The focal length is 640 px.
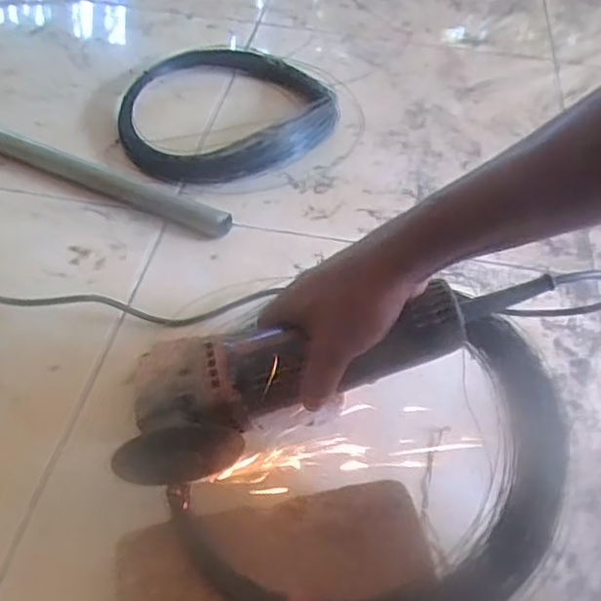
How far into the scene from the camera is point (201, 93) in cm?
86.3

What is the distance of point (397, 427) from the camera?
23.21 inches

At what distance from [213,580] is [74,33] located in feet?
2.585

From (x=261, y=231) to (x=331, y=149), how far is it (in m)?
0.184

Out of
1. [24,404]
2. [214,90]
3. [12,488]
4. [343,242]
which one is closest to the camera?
[12,488]

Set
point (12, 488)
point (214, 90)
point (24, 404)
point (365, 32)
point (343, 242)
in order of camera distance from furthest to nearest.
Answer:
point (365, 32), point (214, 90), point (343, 242), point (24, 404), point (12, 488)

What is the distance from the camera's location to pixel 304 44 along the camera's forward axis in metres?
0.953

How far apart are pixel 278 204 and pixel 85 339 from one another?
27.9 cm

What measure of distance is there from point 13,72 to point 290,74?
0.371 meters

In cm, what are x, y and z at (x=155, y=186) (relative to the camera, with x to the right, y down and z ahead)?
(-17.0, -13.4, 75.2)

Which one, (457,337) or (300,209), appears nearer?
(457,337)

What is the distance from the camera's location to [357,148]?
85.6cm

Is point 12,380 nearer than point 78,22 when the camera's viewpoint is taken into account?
Yes

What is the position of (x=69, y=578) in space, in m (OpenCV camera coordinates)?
(-0.174, 0.209, 0.483)

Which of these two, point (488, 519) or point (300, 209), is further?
point (300, 209)

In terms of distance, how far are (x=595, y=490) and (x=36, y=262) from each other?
1.953ft

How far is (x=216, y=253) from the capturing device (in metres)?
0.708

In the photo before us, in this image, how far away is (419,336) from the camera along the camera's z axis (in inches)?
17.81

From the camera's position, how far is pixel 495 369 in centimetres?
49.9

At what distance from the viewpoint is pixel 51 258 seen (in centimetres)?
69.0

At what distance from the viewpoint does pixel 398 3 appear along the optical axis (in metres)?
1.104

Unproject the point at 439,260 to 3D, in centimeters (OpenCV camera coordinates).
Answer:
(9.0, -2.6, 41.3)

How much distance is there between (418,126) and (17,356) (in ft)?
1.979
